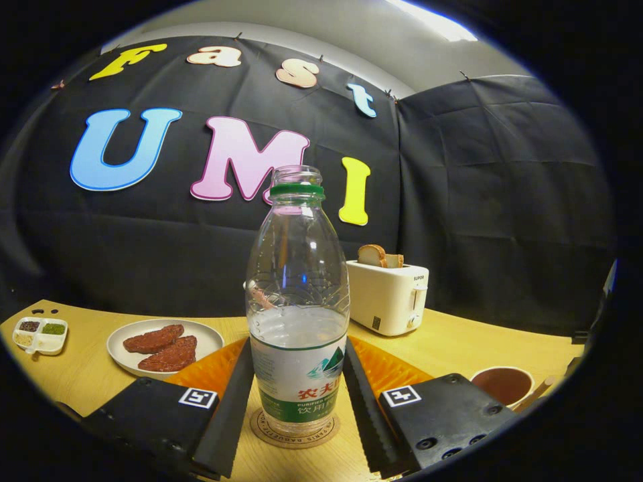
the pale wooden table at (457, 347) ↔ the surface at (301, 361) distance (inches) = 16.3
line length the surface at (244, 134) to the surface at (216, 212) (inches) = 10.9
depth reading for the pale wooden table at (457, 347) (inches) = 13.1
